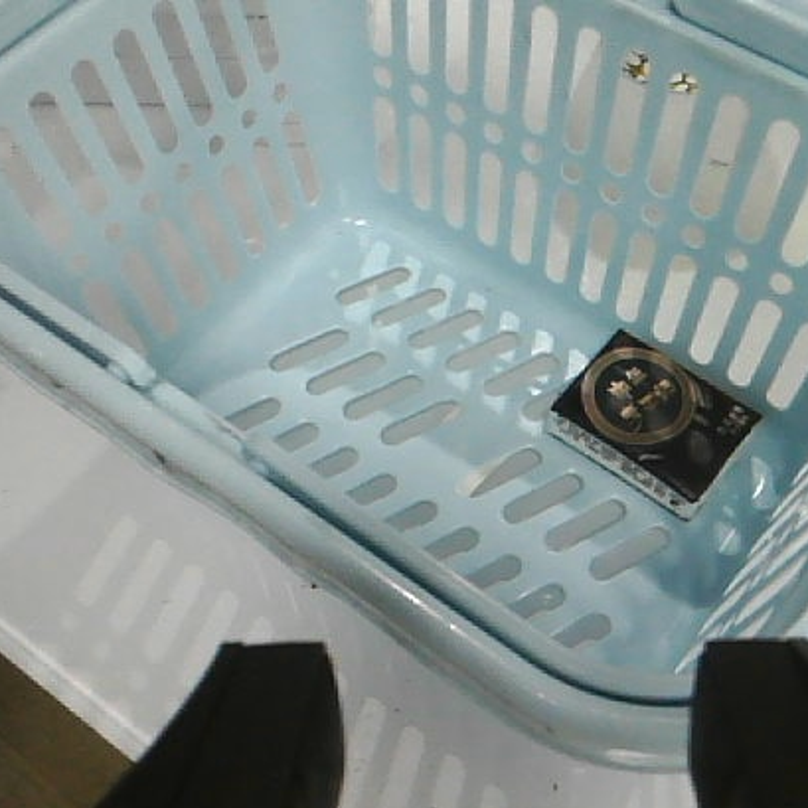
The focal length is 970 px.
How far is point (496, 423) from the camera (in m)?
0.433
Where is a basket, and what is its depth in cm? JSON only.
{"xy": [313, 245], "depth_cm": 47.4}
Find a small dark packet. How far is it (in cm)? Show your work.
Position in the image: (639, 413)
Edge pixels: (581, 375), (722, 467)
Size in the image = √((722 − 581)² + (467 − 375)²) = 168 px
Actual size ≈ 7.1 cm
Depth = focal length × actual size / size in the image = 970 × 7.1 / 168 = 41.0 cm
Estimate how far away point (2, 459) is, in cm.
43.2
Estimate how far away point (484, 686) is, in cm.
20.6
